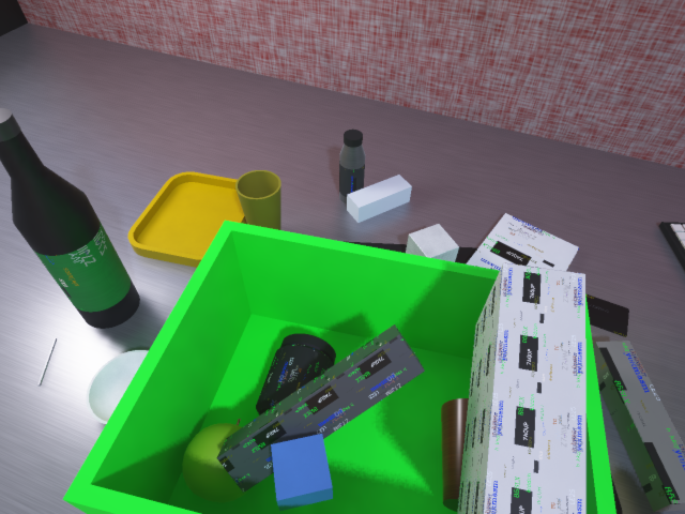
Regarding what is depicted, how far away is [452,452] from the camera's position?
47.6cm

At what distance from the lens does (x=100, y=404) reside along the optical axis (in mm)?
555

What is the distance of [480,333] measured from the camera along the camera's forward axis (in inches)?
18.11

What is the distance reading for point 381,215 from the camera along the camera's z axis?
2.593 ft

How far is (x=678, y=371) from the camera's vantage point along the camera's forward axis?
0.603 metres

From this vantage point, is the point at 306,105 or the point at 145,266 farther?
the point at 306,105

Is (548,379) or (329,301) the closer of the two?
(548,379)

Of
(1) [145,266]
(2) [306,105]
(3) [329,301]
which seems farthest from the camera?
(2) [306,105]

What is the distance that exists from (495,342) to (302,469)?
191 millimetres

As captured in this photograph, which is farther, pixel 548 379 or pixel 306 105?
pixel 306 105

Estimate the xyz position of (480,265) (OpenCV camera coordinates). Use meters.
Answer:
(0.211, 0.012, 0.704)

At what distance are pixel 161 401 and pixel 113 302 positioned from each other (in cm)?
23.0

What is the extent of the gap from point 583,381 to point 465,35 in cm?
74.7

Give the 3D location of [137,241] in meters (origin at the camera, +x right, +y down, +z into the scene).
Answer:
(-0.323, -0.025, 0.739)

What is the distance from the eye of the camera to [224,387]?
0.580m

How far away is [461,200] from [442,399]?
382 millimetres

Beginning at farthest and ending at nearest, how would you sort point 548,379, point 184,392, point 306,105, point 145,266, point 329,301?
point 306,105
point 145,266
point 329,301
point 184,392
point 548,379

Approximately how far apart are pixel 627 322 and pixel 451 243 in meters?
0.274

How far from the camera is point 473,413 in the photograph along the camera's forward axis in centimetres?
42.0

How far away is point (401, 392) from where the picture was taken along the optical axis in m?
0.577

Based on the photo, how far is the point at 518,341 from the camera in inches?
13.31

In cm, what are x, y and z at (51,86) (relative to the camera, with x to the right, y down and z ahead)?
(-64.6, -38.0, 104.8)

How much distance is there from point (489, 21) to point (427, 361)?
0.629 meters
